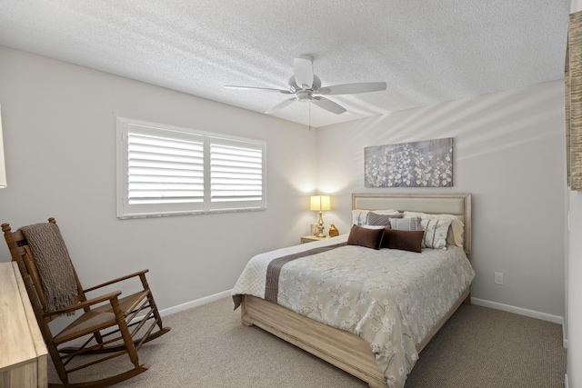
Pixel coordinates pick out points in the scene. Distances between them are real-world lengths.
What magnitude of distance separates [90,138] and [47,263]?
1.16 meters

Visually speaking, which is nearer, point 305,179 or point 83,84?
point 83,84

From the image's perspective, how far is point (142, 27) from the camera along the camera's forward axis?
6.60 ft

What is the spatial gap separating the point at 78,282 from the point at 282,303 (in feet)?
5.42

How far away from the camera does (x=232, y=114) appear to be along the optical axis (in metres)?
3.78

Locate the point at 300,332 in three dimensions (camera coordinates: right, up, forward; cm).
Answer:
(8, -112, 237)

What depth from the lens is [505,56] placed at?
242 centimetres

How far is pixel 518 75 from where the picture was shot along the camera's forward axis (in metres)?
2.80

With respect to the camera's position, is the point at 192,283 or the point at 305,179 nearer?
the point at 192,283

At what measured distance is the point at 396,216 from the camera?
361 centimetres

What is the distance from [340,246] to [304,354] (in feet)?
4.10

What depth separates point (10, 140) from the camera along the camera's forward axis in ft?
7.45

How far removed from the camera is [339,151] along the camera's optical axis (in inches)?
185

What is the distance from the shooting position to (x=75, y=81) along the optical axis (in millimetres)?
2568

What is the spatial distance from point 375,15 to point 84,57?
7.69 feet

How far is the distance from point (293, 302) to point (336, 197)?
2.58 metres

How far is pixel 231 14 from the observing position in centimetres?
187

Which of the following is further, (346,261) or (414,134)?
(414,134)

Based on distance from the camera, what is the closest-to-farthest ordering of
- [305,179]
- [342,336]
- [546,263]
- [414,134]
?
[342,336]
[546,263]
[414,134]
[305,179]

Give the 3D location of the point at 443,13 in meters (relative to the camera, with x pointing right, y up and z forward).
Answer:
(0.96, 1.14, 1.84)

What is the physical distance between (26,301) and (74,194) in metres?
1.46

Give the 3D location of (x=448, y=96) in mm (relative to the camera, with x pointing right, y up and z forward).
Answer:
(1848, 1140, 3414)

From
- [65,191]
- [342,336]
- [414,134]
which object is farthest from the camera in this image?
[414,134]
